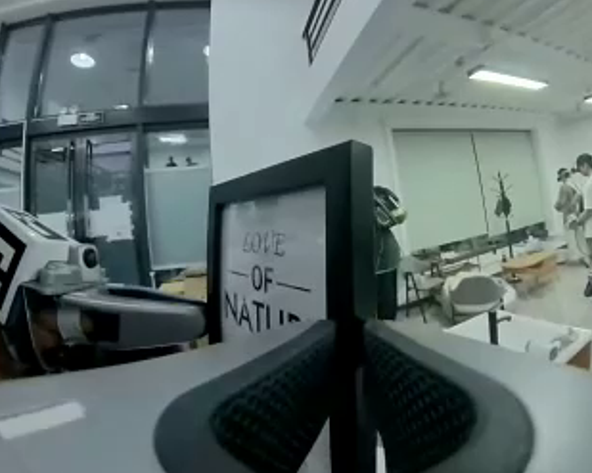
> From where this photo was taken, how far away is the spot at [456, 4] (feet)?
5.0 feet.
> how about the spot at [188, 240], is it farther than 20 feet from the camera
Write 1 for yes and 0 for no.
0
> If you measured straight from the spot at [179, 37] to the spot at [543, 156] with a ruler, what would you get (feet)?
21.0 feet.
